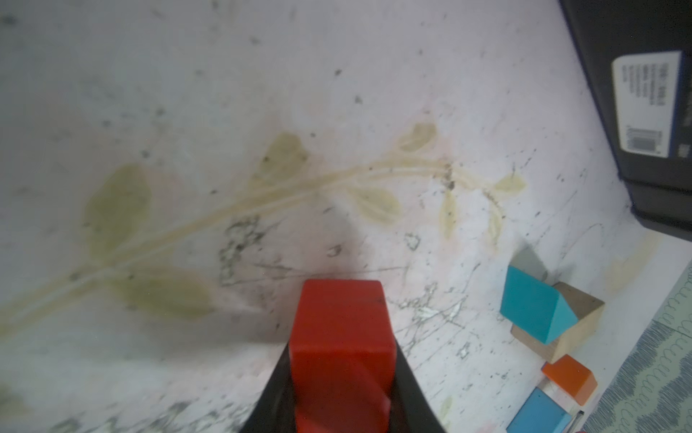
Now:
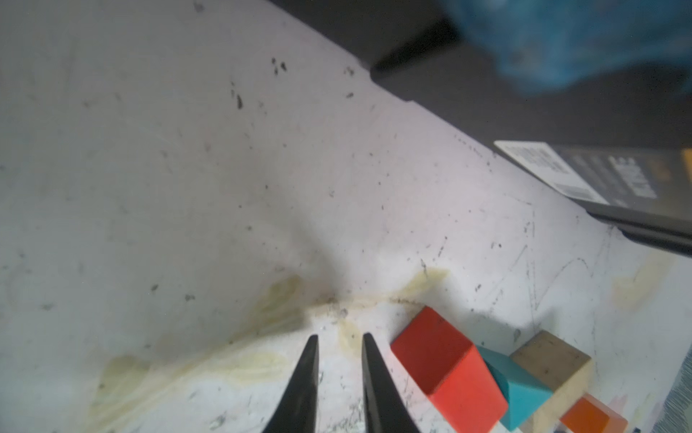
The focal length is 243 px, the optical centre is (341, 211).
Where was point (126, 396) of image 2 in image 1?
[281, 181]
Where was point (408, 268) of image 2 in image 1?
[504, 165]
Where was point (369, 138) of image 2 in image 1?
[521, 14]
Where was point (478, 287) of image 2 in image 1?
[537, 214]
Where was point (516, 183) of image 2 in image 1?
[590, 124]
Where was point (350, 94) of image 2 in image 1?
out of view
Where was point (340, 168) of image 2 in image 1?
[495, 32]
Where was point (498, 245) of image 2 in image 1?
[562, 179]
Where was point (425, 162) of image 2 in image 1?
[546, 64]
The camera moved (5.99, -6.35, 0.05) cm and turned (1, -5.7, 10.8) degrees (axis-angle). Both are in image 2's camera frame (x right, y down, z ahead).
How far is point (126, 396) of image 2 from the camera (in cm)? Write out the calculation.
In image 1: (281, 181)
Lens distortion: small, but non-square pixels can throw off triangulation
Depth by eye ≈ 8.2 cm
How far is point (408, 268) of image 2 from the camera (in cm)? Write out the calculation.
In image 1: (504, 165)
Lens distortion: small
With the camera's turn undone = (504, 165) rotated by (-1, 5.7, -10.8) degrees = (528, 132)
Shift in y = 132 - 268 = -136 px
Pixels from centre = 132 - 211 = -79 px
Depth = (focal length * move down - pixels from centre * move ahead) / shift = (243 * (-6.35) - (-79) * 0.05) / (-136) = (-1543.05 - (-3.95)) / (-136) = -1539.1 / (-136) = 11.3 cm
